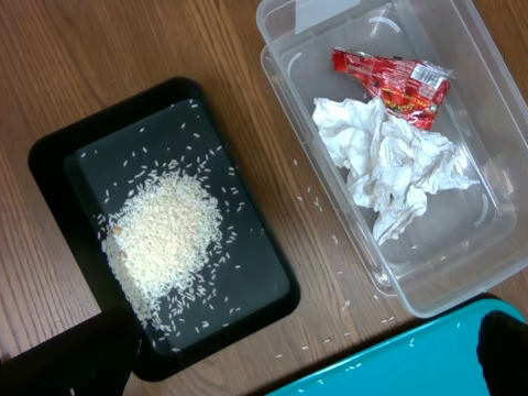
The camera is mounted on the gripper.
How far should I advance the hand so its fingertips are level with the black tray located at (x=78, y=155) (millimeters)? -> 298 mm
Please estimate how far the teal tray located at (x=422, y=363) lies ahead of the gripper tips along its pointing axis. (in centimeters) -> 21.8 cm
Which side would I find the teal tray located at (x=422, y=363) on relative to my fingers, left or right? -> Right
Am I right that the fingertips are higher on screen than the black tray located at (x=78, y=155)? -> No
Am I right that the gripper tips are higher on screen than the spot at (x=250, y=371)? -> Yes
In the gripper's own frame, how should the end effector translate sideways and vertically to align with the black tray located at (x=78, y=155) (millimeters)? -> 254 mm left; 56 mm down
